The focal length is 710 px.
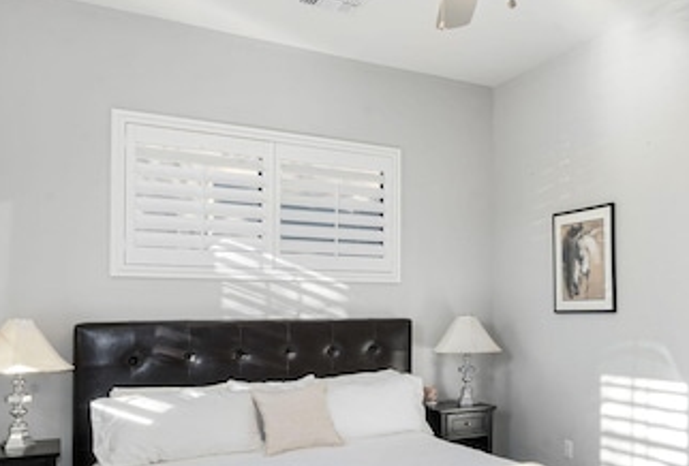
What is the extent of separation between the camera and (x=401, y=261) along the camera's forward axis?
16.6ft

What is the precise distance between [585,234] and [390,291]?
144 centimetres

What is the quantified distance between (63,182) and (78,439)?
1.42 m

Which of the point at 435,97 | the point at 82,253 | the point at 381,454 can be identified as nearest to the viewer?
the point at 381,454

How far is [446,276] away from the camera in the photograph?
5.22 meters

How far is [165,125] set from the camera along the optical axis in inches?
179

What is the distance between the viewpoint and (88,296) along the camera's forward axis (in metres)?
4.32

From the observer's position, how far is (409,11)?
420cm

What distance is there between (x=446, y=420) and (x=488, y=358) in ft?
2.81

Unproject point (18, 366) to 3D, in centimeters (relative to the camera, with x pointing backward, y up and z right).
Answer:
(-364, -65, -151)

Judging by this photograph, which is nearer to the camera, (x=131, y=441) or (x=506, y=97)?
(x=131, y=441)

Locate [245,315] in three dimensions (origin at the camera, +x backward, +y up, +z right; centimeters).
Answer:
(-462, -53, -60)

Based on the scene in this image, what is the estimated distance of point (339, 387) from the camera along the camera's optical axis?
4.18 metres

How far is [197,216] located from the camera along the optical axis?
14.9ft

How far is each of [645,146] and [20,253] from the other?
3.55 m

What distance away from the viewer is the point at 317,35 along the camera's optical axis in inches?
184

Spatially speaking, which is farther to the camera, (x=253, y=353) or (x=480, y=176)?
(x=480, y=176)

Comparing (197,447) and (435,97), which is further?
(435,97)

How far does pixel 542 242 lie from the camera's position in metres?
4.85

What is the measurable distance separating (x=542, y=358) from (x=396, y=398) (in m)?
1.22

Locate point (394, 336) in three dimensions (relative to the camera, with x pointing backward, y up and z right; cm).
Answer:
(-485, -72, 36)

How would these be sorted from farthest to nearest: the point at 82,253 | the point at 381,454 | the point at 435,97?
the point at 435,97, the point at 82,253, the point at 381,454

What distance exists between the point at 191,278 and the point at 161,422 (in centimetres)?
103
